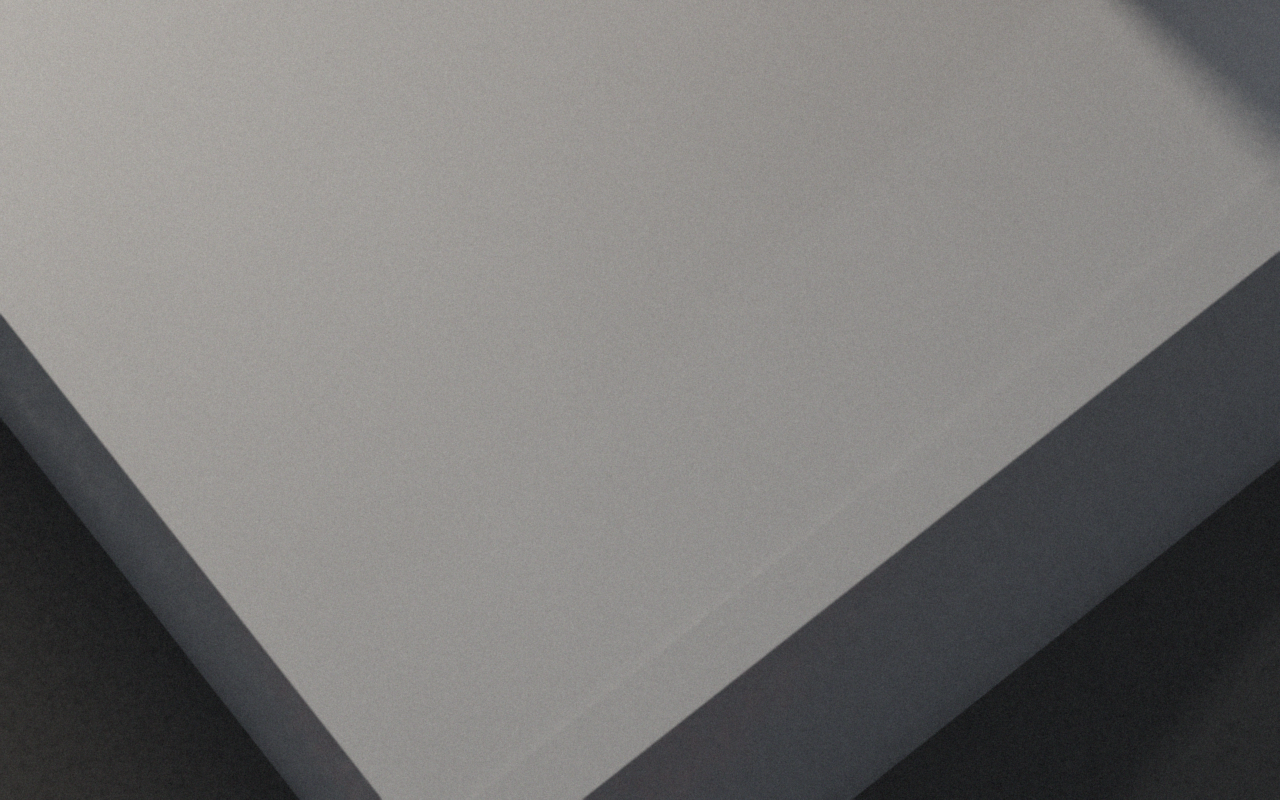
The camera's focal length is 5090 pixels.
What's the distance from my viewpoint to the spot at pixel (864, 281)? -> Roughly 25.2 in
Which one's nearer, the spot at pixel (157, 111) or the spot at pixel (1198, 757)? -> The spot at pixel (157, 111)
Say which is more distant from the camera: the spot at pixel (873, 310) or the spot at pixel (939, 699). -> The spot at pixel (939, 699)
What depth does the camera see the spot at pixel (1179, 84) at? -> Roughly 25.4 in
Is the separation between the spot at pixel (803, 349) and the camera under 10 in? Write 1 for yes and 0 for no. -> 0
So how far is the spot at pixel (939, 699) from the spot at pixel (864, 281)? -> Roughly 9.7 in
